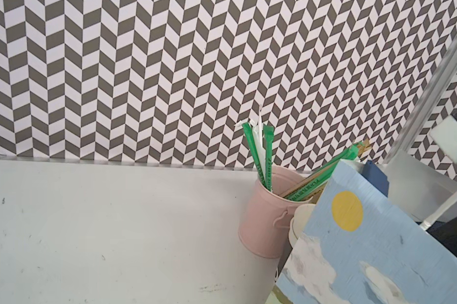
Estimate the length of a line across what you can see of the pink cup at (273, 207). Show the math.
True size ≈ 15.5 cm
Edges: (256, 254), (289, 168)
Size in pixels = √((289 − 256)² + (254 − 168)²) = 92 px
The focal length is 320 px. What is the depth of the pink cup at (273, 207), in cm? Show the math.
Depth = focal length × true size ÷ size in pixels = 320 × 15.5 ÷ 92 = 53.9 cm
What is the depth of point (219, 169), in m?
0.72
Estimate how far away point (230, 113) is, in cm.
69.3
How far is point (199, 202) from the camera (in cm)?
61.1
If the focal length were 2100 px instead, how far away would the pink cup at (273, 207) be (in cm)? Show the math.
Depth = focal length × true size ÷ size in pixels = 2100 × 15.5 ÷ 92 = 353.8 cm
